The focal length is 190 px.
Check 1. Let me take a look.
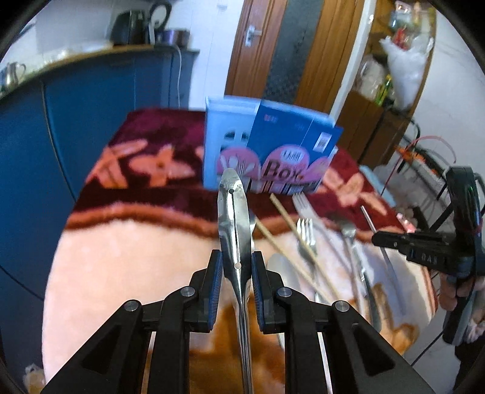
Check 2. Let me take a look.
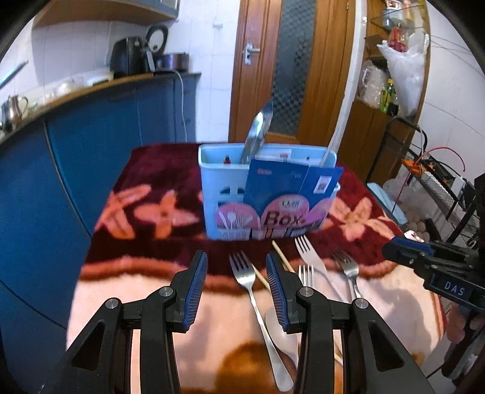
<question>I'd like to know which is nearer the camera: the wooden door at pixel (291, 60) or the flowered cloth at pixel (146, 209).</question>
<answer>The closer one is the flowered cloth.</answer>
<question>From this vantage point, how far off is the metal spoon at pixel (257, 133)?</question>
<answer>It's 8.5 inches away.</answer>
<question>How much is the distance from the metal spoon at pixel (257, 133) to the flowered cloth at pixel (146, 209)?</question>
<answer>It comes to 8.1 inches.</answer>
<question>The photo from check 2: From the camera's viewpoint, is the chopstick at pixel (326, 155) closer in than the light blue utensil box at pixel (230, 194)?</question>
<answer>no</answer>
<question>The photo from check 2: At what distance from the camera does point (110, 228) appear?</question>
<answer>It's 10.1 inches away.</answer>
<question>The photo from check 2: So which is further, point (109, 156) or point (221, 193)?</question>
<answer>Point (109, 156) is deeper.</answer>
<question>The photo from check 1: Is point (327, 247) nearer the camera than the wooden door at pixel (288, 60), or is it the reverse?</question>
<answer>Point (327, 247) is closest.</answer>
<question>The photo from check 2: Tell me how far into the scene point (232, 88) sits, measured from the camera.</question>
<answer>Approximately 47.7 inches.</answer>
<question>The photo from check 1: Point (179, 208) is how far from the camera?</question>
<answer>Its depth is about 8.2 inches.</answer>
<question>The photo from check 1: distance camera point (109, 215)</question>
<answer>It's about 7.1 inches away.</answer>
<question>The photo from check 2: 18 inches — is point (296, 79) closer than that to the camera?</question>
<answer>no</answer>
